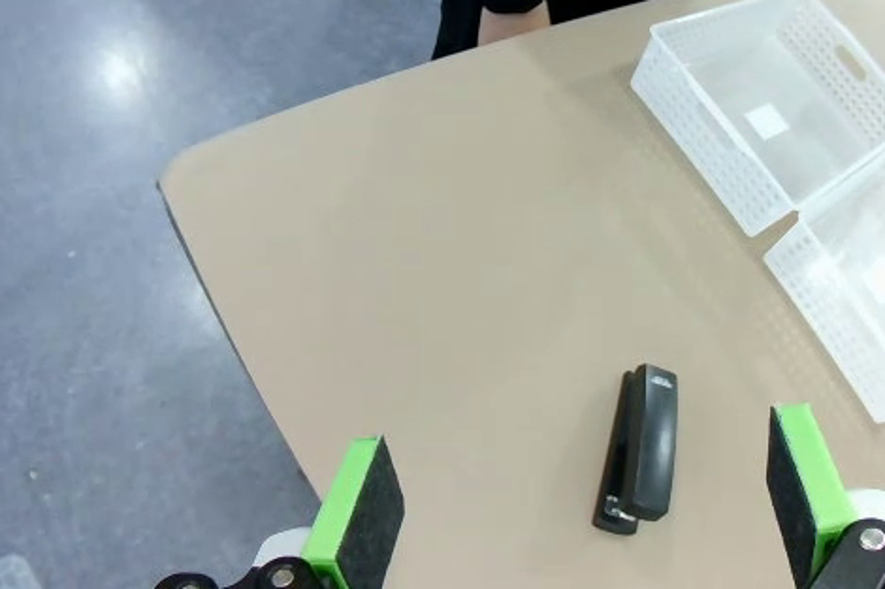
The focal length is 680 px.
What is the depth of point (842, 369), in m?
0.571
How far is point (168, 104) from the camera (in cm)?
147.9
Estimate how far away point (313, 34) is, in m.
1.706
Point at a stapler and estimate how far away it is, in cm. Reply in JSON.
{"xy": [641, 446], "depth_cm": 43.4}
